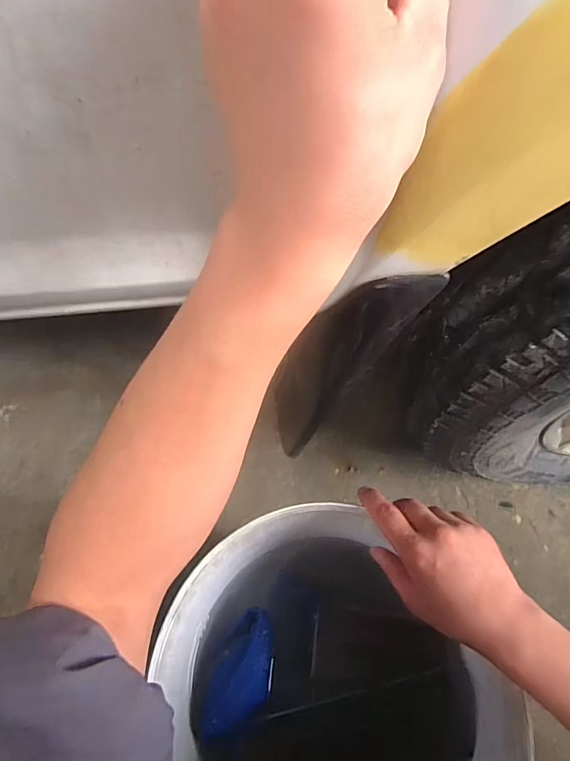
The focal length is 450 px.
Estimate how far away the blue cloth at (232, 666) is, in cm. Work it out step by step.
Edge pixels: (257, 608), (222, 738)
Actual size ~ 13.9 cm
Size in pixels = sqrt((257 - 222)**2 + (738 - 608)**2) = 135 px
Depth = focal length * actual size / size in pixels = 450 * 13.9 / 135 = 46.3 cm
